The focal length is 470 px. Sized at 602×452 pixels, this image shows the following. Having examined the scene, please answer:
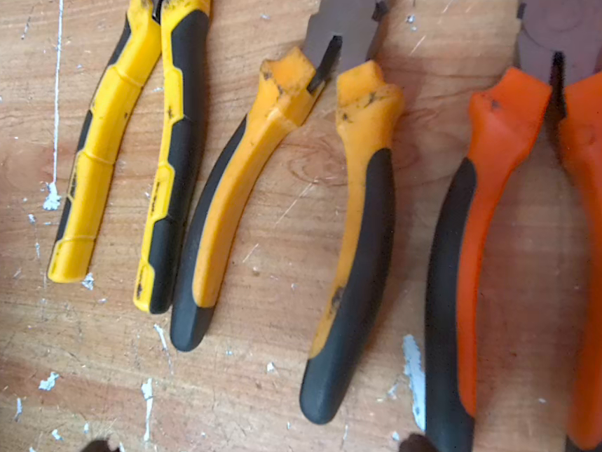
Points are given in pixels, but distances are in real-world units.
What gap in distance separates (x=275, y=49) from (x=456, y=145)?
0.077 m

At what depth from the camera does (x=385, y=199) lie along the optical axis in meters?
0.148

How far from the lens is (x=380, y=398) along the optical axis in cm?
15.9

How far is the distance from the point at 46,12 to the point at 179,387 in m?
0.188

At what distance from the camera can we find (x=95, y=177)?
0.191 meters

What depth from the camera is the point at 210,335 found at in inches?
7.08

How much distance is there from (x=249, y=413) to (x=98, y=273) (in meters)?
0.086

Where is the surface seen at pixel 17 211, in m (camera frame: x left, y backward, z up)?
(0.140, -0.219, 0.007)

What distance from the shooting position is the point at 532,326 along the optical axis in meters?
0.148

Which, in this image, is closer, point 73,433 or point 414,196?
point 414,196

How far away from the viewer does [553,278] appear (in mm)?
148

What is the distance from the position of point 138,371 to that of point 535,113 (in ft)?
0.536

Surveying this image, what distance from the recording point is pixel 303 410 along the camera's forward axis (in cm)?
15.2

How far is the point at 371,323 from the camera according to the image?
0.494 ft

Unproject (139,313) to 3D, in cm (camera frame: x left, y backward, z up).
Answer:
(6.7, -19.1, -3.3)

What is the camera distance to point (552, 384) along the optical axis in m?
0.146

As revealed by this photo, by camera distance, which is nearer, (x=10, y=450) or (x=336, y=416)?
(x=336, y=416)

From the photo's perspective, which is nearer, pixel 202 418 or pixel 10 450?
pixel 202 418

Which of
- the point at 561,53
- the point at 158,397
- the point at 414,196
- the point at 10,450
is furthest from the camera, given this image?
the point at 10,450

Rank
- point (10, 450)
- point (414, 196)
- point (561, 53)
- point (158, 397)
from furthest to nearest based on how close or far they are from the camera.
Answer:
1. point (10, 450)
2. point (158, 397)
3. point (414, 196)
4. point (561, 53)

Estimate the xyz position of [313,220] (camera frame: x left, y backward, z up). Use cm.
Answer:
(-0.4, -17.2, 0.2)

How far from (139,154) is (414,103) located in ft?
0.379

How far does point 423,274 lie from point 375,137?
0.045 meters
